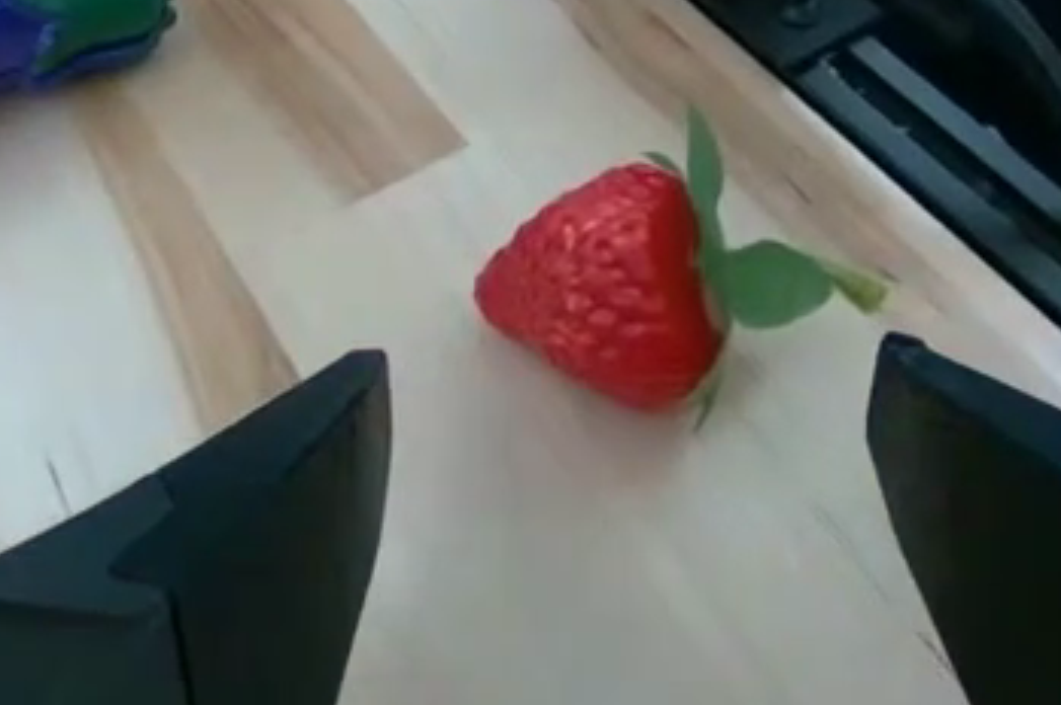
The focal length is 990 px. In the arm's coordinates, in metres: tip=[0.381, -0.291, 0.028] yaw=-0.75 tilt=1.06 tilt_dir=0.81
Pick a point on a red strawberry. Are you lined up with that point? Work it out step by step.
Red strawberry: pixel (609, 281)
Spot straight below the gripper: (603, 514)
Error right in the picture ≈ 0.000 m
Error up in the picture ≈ 0.021 m
Picture right, in the arm's axes = (cos(yaw), sin(yaw)) = (cos(-0.75), sin(-0.75)) = (0.732, -0.682)
Picture up, in the arm's axes = (-sin(yaw), cos(yaw)) = (0.682, 0.732)
Move = error right × picture right + error up × picture up = 0.000 × (0.732, -0.682) + 0.021 × (0.682, 0.732) = (0.014, 0.015) m
Target = tip + move = (0.381, -0.291) + (0.014, 0.015) = (0.395, -0.276) m
Distance to move = √(0.014² + 0.015²) = 0.021 m
Lined up (within 0.02 m)? 0.021 ≥ 0.02, so no
